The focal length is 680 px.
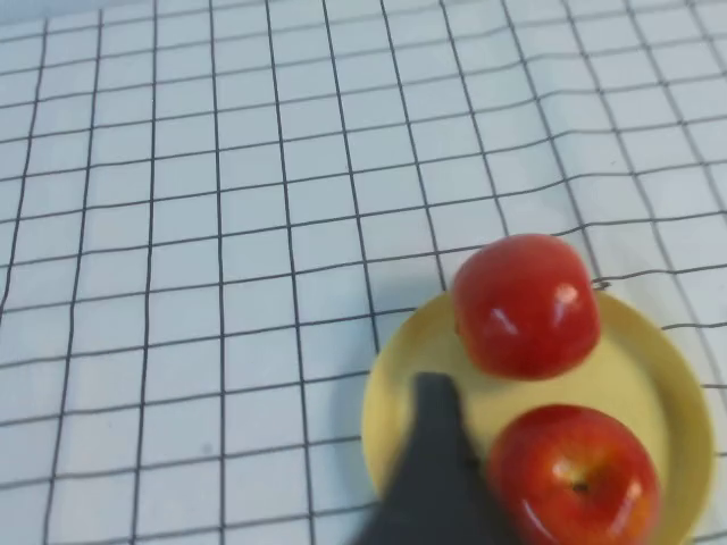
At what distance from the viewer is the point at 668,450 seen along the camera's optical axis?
1.199ft

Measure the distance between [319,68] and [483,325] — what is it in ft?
0.97

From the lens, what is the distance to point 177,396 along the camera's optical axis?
0.41 m

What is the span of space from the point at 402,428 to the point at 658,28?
1.771 ft

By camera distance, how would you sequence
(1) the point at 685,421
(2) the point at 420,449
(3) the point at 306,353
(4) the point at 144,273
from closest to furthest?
(2) the point at 420,449 < (1) the point at 685,421 < (3) the point at 306,353 < (4) the point at 144,273

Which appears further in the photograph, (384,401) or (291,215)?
(291,215)

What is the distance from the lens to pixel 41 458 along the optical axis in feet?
1.32

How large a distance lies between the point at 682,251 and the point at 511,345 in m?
0.17

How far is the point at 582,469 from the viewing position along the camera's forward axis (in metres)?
0.30

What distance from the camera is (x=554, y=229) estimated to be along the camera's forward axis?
17.76 inches

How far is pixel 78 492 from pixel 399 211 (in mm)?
262

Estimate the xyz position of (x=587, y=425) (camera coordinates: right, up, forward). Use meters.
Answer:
(0.101, -0.063, 0.305)

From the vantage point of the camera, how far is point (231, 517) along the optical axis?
374mm

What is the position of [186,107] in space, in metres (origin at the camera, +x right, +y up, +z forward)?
(-0.135, 0.137, 0.542)

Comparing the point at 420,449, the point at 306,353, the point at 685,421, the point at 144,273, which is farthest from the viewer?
the point at 144,273

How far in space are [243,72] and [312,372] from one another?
0.27m

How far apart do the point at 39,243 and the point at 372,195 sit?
0.24 m

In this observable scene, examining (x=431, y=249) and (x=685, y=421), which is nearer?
(x=685, y=421)

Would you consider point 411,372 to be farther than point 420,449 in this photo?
Yes

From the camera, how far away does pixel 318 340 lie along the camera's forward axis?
0.43 m

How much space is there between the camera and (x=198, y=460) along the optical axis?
0.39 meters

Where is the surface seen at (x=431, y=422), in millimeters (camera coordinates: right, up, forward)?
(10, -20, 96)

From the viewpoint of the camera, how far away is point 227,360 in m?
0.42
